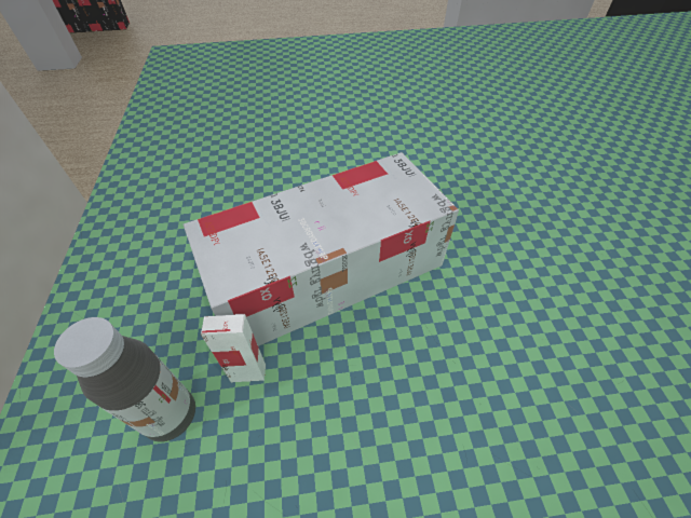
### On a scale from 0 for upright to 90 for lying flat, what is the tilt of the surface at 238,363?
0°.

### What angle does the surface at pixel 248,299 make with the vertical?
1°.

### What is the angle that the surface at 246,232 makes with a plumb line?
90°.

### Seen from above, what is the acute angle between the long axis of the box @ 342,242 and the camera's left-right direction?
27°.

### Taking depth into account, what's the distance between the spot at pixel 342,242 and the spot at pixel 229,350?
120 mm.

